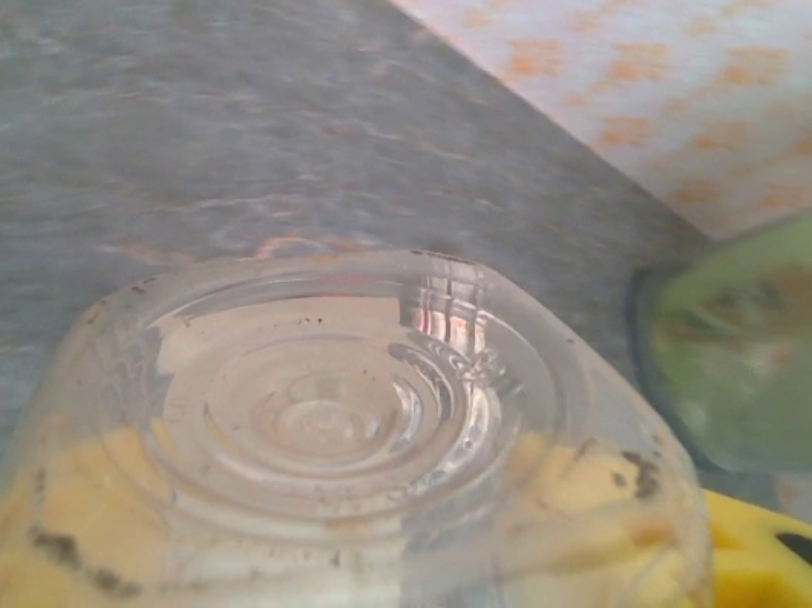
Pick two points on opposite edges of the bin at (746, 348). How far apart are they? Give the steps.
Actual size: about 21.2 cm
Edge pixels: (730, 241), (730, 470)
Apparent size = 470 - 241 = 229 px
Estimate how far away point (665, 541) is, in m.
0.06
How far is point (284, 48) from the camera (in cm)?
42.8
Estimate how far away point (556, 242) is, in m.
0.55
